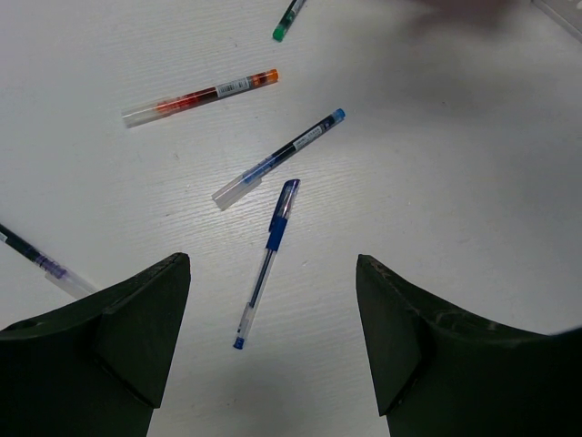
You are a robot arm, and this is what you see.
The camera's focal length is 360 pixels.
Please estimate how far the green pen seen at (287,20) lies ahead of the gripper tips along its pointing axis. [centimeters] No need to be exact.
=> 28 cm.
